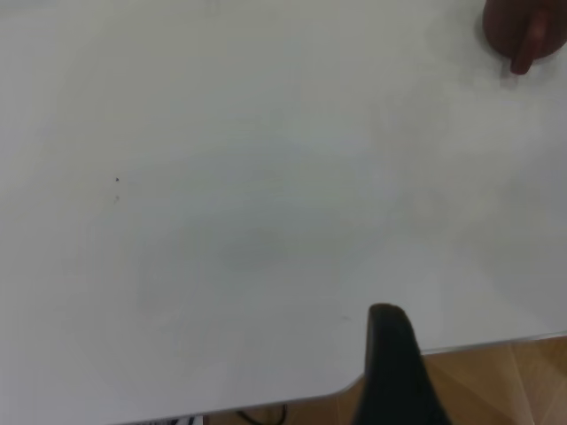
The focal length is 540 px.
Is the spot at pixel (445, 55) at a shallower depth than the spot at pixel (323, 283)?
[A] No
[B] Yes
A
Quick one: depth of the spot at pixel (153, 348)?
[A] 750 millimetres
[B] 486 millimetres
B
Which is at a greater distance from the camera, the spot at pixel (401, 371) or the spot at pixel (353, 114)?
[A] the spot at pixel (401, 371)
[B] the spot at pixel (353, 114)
B
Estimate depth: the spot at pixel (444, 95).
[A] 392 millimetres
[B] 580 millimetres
B
